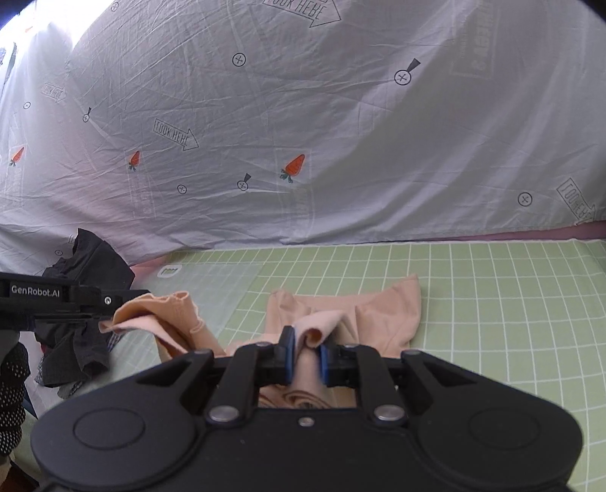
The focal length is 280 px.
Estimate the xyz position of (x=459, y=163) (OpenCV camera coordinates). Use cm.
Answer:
(26.5, -14.5, 41.4)

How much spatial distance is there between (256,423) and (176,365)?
38 mm

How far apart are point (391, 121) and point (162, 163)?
555 millimetres

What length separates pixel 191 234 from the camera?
75.1 centimetres

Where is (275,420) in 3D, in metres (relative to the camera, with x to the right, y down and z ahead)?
(-0.006, 0.037, 0.052)

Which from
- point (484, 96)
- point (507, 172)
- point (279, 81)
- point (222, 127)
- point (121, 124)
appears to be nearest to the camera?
point (484, 96)

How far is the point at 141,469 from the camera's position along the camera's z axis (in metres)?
0.032

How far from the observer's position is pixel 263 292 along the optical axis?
20.83 inches

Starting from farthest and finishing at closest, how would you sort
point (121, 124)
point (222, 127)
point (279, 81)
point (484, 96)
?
point (121, 124)
point (222, 127)
point (279, 81)
point (484, 96)

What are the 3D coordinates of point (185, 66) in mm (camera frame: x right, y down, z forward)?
(-245, -376, 464)

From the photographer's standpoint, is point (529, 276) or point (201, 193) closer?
point (529, 276)

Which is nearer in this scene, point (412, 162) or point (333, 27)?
point (333, 27)

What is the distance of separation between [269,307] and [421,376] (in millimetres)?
416

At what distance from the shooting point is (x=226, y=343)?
445mm

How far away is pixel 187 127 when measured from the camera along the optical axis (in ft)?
1.845

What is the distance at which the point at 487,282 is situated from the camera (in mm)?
370

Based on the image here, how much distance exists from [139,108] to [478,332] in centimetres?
82.7

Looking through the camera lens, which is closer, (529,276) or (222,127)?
(529,276)

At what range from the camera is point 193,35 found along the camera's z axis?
0.414 m

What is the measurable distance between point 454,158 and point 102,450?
1.703ft

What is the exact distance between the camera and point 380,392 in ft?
0.203

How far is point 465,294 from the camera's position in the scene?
1.215 ft

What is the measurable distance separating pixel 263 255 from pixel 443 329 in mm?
422
